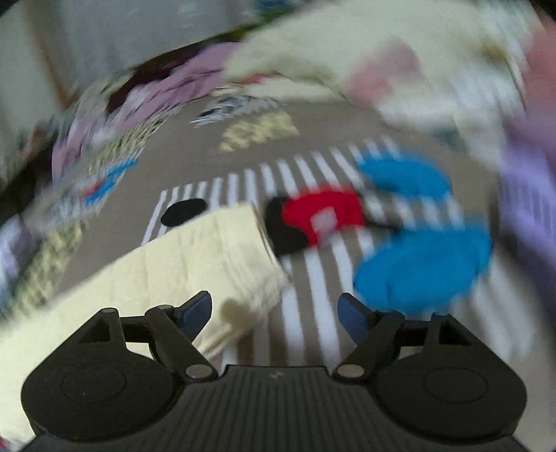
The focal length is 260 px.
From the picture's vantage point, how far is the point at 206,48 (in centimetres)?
110.3

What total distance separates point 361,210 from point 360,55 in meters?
0.360

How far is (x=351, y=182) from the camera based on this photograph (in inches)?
10.34

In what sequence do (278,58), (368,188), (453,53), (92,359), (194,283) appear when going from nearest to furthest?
(92,359) < (194,283) < (368,188) < (453,53) < (278,58)

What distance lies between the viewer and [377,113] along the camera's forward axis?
36.9 cm

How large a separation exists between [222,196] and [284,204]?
0.283ft

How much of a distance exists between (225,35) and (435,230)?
1.430 m

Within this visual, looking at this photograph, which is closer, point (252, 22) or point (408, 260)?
point (408, 260)

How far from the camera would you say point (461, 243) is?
0.568 feet

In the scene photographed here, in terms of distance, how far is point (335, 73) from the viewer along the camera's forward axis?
0.429 meters

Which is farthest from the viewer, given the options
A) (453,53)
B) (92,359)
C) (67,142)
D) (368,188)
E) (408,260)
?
(67,142)

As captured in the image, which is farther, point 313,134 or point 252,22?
point 252,22

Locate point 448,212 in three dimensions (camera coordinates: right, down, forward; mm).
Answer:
(160, -21, 198)

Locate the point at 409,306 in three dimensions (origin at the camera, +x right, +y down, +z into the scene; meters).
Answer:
(0.094, 0.049, 0.157)

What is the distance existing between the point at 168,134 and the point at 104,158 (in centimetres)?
31.2

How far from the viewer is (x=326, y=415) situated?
1.67 inches

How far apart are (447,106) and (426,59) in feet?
0.420

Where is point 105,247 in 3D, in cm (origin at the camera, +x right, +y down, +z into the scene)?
(-24.1, 1.8, 31.1)

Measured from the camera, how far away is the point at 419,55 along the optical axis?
33.9cm

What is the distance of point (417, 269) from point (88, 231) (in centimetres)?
47.2

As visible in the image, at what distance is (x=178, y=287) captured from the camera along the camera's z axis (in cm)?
20.6

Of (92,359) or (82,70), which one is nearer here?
(92,359)

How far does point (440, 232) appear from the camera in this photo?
0.616ft
